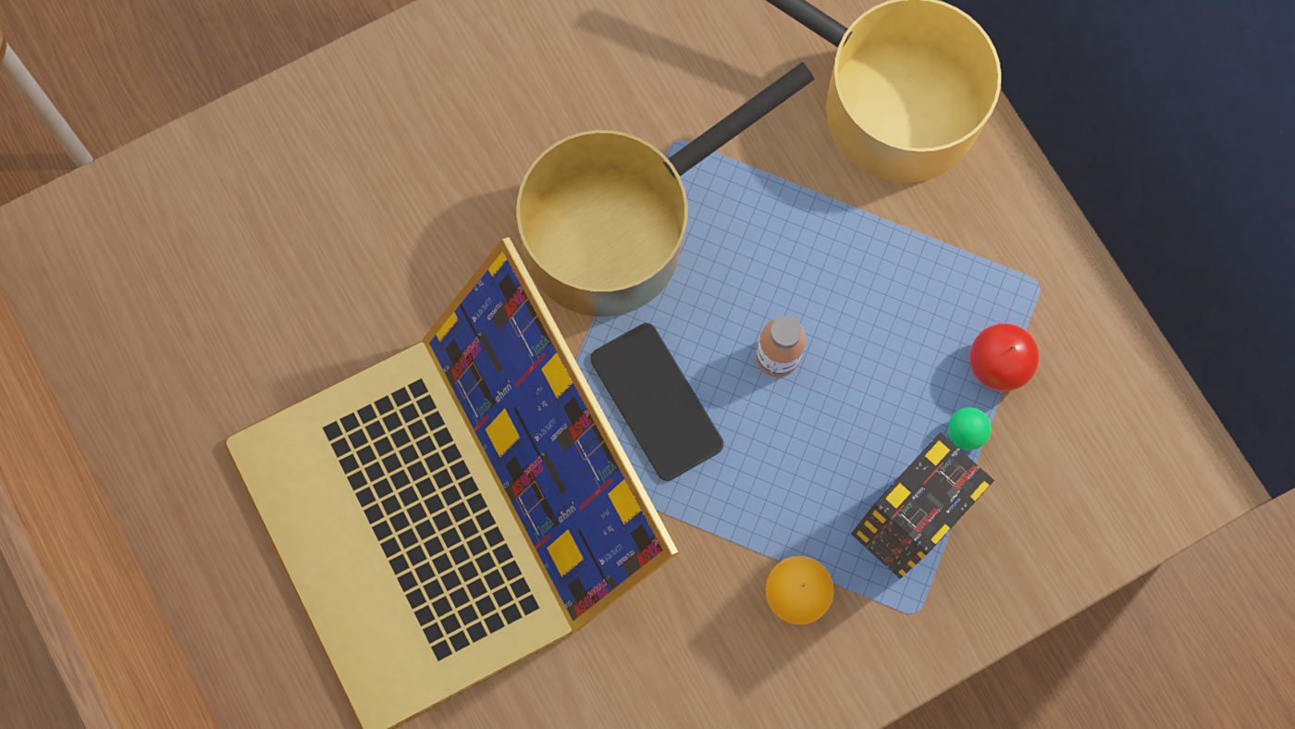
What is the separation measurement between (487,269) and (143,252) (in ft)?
1.322

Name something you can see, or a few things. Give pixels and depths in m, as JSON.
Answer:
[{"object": "pot", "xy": [906, 85], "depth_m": 1.921}, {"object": "ball", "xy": [969, 428], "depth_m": 1.784}]

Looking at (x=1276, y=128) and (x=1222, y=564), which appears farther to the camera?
(x=1222, y=564)

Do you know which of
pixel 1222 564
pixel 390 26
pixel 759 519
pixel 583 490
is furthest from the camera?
pixel 1222 564

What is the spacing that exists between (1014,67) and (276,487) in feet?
3.764

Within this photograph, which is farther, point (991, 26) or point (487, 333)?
point (991, 26)

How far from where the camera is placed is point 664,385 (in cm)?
182.4

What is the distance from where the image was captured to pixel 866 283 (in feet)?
6.119

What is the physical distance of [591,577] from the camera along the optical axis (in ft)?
5.589

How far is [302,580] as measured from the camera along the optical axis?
1762 millimetres

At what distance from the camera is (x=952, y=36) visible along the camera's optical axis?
189.2 cm

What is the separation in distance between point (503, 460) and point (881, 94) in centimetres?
56.7

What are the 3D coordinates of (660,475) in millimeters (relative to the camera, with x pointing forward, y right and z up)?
(1800, 13, -111)

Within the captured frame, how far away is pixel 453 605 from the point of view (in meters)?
1.758

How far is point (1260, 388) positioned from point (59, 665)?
1458 millimetres

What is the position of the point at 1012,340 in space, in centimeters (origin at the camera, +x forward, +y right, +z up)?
(178.7, 36.3, 2.3)

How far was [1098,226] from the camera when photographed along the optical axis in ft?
7.752

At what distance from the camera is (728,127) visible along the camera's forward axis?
179.2 centimetres
